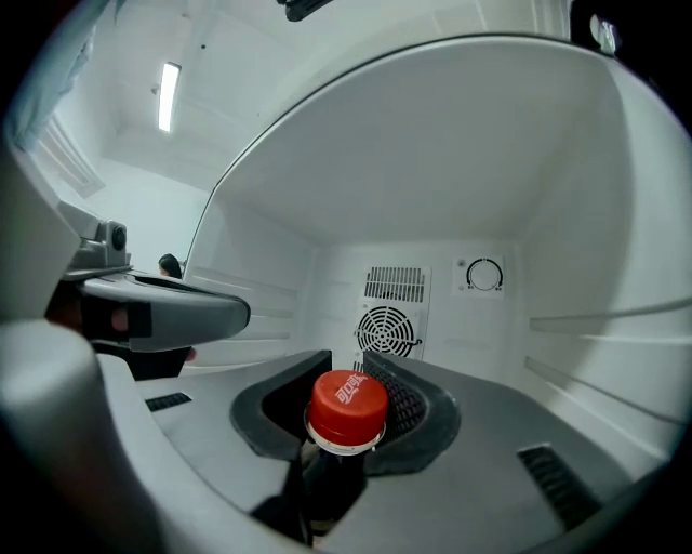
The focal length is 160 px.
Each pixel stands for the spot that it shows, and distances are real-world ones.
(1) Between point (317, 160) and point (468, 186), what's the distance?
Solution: roughly 12.5 cm
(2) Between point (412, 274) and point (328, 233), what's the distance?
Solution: roughly 14.1 cm
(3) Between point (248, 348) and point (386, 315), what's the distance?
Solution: roughly 22.4 cm
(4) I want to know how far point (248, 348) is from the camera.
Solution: 22.4 cm.
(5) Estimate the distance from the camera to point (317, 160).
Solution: 11.7 cm or so.
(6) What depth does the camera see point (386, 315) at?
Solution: 22.3 cm from the camera.
